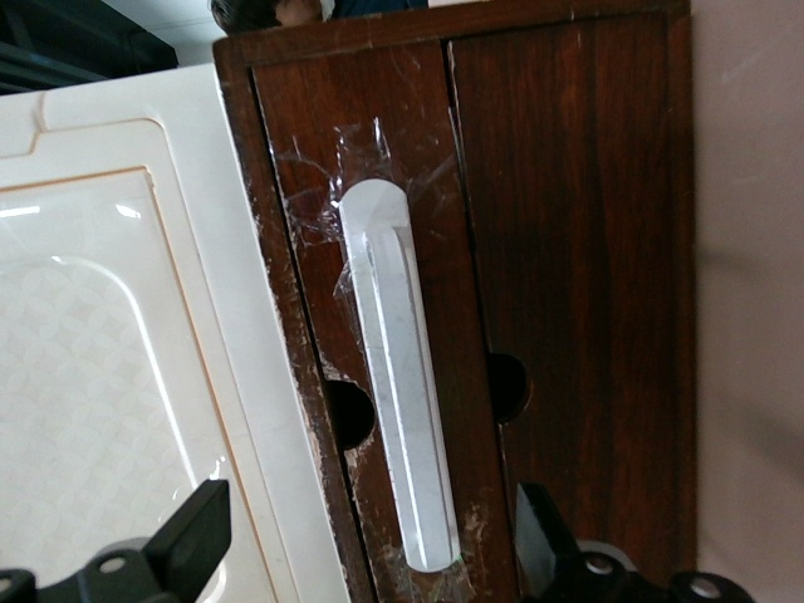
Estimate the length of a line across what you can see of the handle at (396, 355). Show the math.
Physical size ≈ 18.4 cm
Opposite edges: (369, 180), (430, 570)
Size in the image = sqrt((430 - 369)^2 + (570 - 180)^2) = 395 px
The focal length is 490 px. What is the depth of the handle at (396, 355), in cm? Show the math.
Distance = focal length * physical size / size in the image = 490 * 18.4 / 395 = 22.8 cm
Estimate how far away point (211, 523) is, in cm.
13.1
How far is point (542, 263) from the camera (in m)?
0.229
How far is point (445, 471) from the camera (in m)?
0.228
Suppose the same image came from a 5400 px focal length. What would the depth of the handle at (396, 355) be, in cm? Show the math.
Distance = focal length * physical size / size in the image = 5400 * 18.4 / 395 = 251.5 cm
